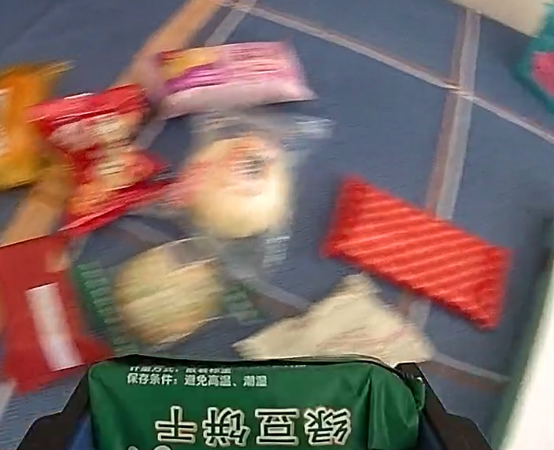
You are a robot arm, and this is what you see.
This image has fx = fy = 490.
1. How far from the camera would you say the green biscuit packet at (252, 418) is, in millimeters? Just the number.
84
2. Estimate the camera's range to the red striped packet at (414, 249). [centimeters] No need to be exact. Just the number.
28
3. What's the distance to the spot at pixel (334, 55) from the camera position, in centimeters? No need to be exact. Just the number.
36
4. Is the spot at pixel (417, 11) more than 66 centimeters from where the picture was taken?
Nope.
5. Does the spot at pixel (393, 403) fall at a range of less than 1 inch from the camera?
Nope.
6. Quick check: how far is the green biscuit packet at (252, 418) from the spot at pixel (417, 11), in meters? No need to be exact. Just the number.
0.44
